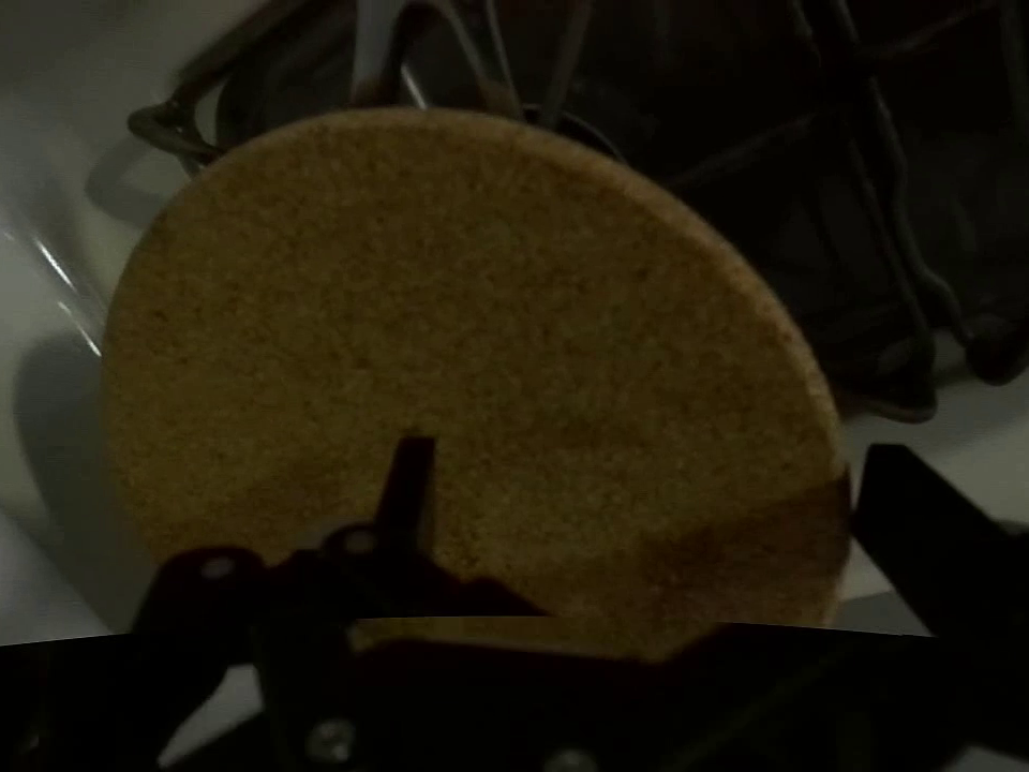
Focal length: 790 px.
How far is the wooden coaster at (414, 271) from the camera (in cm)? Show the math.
Actual span ≈ 16.4 cm
Opposite edges: (116, 293), (837, 440)
Span in the image = √((837 − 116)² + (440 − 293)²) = 736 px
Distance from the camera = focal length × actual span ÷ span in the image = 790 × 16.4 ÷ 736 = 17.6 cm
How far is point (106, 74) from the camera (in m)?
0.301
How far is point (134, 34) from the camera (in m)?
0.290
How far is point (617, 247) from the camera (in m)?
0.147
